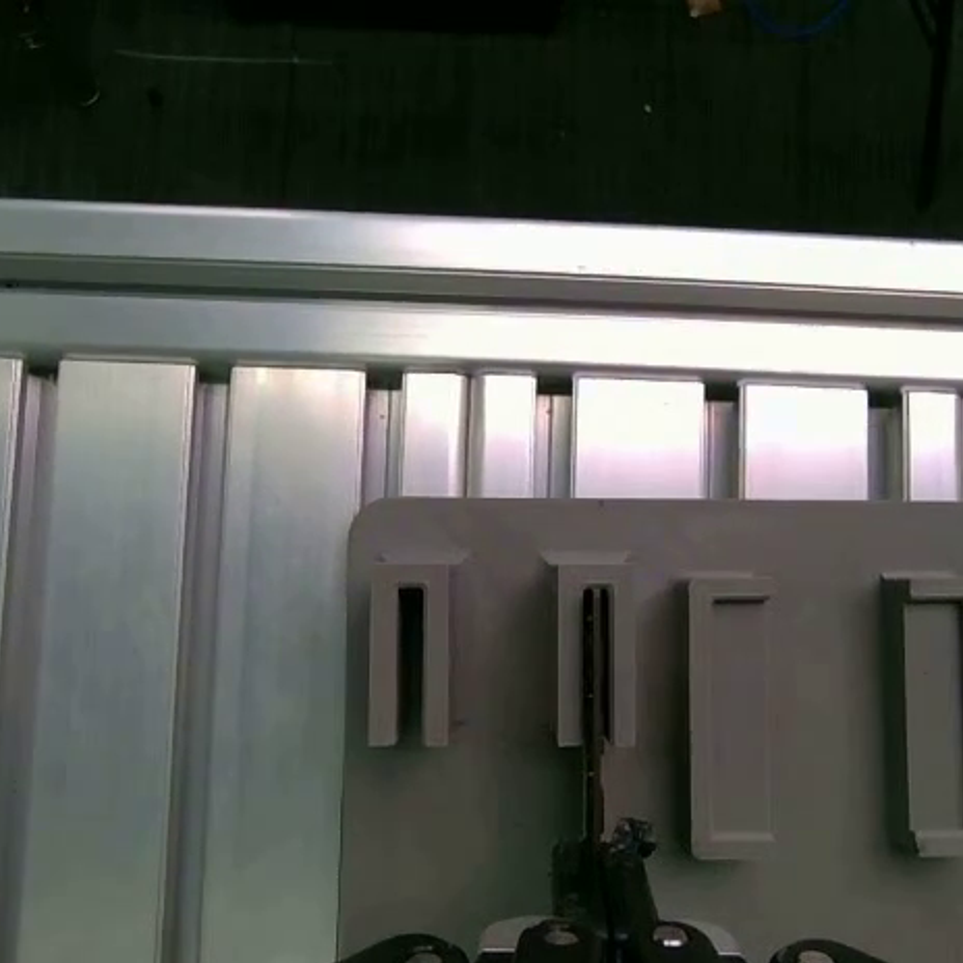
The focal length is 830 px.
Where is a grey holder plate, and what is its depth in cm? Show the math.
Position in the image: (860, 768)
Edge pixels: (768, 954), (775, 504)
Size in pixels = sqrt((775 - 768)^2 + (954 - 504)^2) = 450 px
Actual size: about 9.9 cm
Depth = focal length * actual size / size in pixels = 830 * 9.9 / 450 = 18.3 cm
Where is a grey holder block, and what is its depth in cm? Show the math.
Position in the image: (934, 613)
Edge pixels: (935, 573), (944, 855)
Size in pixels = sqrt((944 - 935)^2 + (855 - 573)^2) = 282 px
Actual size: about 5.9 cm
Depth = focal length * actual size / size in pixels = 830 * 5.9 / 282 = 17.4 cm
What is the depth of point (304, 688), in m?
0.182
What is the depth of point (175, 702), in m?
0.181
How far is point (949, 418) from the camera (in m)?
0.195
